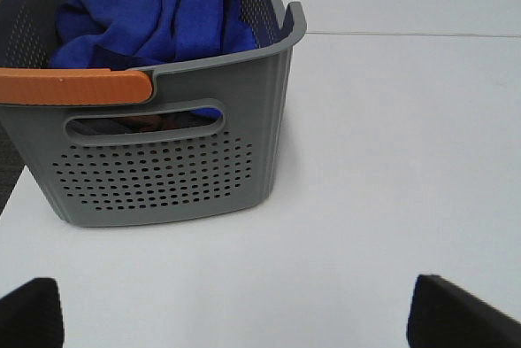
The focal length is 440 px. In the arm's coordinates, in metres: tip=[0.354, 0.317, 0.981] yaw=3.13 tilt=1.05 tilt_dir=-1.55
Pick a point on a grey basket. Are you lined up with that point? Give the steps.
Grey basket: pixel (166, 178)
Where the gripper would land if lowered vertically: below the image
Offset right in the image ≈ -0.065 m
Offset up in the image ≈ 0.204 m
Image right, in the arm's axes = (cos(yaw), sin(yaw)) = (cos(3.13), sin(3.13)) = (-1.000, 0.012)
Image up, in the arm's axes = (-sin(yaw), cos(yaw)) = (-0.012, -1.000)
Move = offset right × image right + offset up × image up = -0.065 × (-1.000, 0.012) + 0.204 × (-0.012, -1.000) = (0.063, -0.205) m
New position = tip + move = (0.354, 0.317) + (0.063, -0.205) = (0.417, 0.112) m
Distance to move = √(0.063² + (-0.205)²) = 0.214 m
Lined up (within 0.02 m)? 0.214 ≥ 0.02, so no
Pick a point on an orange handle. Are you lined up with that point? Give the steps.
Orange handle: pixel (52, 83)
Where the gripper would land if lowered vertically: below the image
Offset right in the image ≈ -0.122 m
Offset up in the image ≈ 0.189 m
Image right, in the arm's axes = (cos(yaw), sin(yaw)) = (cos(3.13), sin(3.13)) = (-1.000, 0.012)
Image up, in the arm's axes = (-sin(yaw), cos(yaw)) = (-0.012, -1.000)
Move = offset right × image right + offset up × image up = -0.122 × (-1.000, 0.012) + 0.189 × (-0.012, -1.000) = (0.120, -0.190) m
New position = tip + move = (0.354, 0.317) + (0.120, -0.190) = (0.474, 0.127) m
Distance to move = √(0.120² + (-0.190)²) = 0.225 m
Lined up (within 0.02 m)? 0.225 ≥ 0.02, so no
